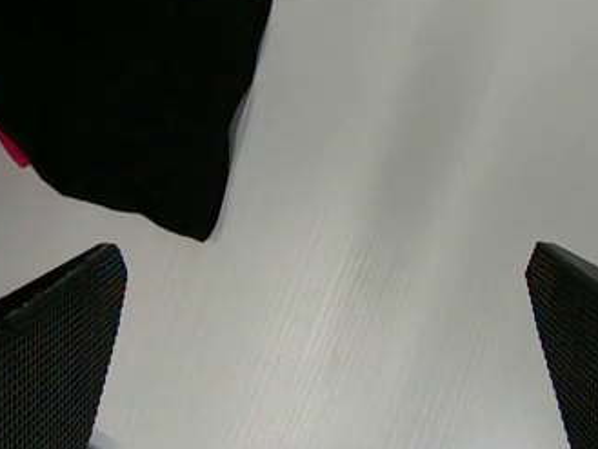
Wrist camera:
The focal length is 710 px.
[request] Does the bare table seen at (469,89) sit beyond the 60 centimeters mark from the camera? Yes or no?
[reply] No
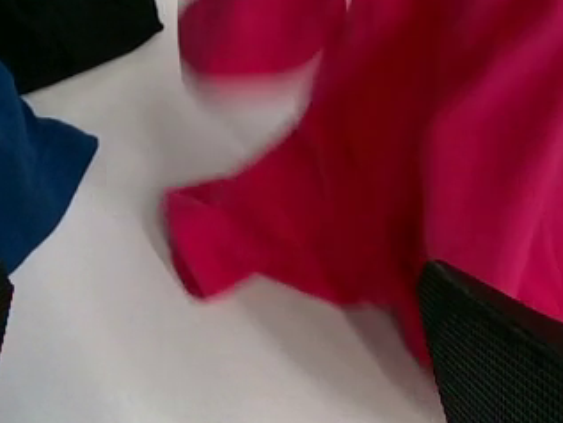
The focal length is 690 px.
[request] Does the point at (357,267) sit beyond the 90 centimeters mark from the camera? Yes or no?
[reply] No
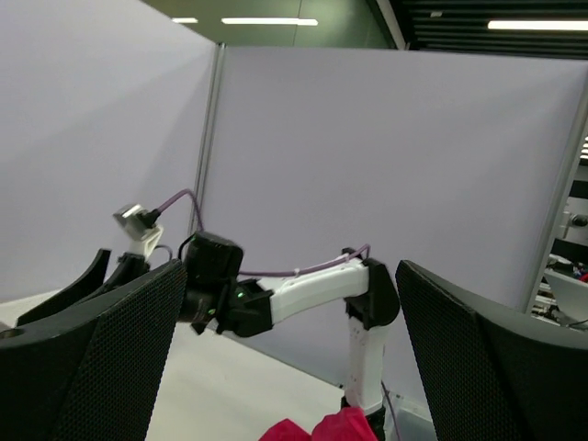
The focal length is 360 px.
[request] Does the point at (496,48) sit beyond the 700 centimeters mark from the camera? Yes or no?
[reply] No
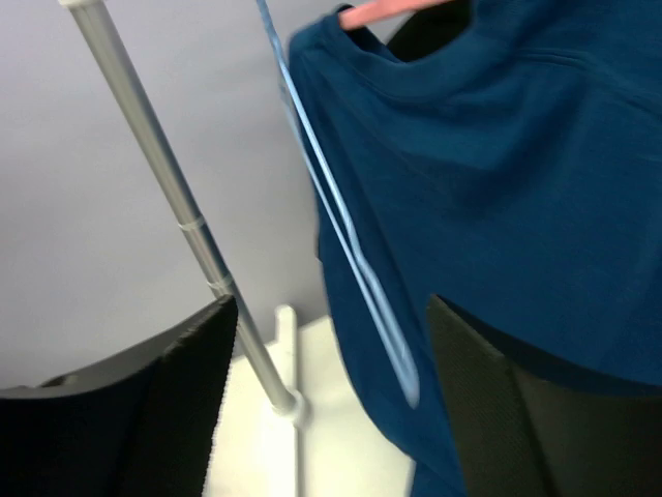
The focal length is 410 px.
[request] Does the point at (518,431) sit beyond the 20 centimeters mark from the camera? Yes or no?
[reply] No
